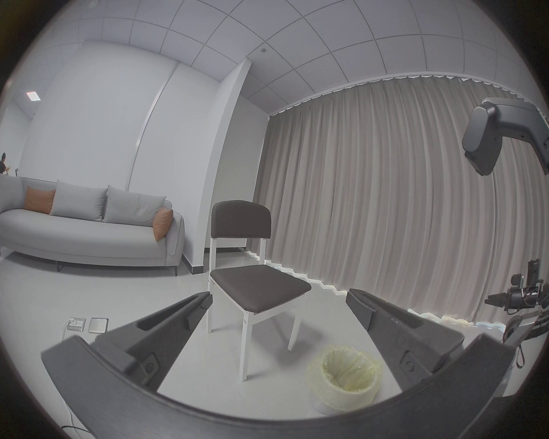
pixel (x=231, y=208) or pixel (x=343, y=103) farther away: Pixel (x=343, y=103).
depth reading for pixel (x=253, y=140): 2.63 m.
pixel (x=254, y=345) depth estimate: 0.69 m.
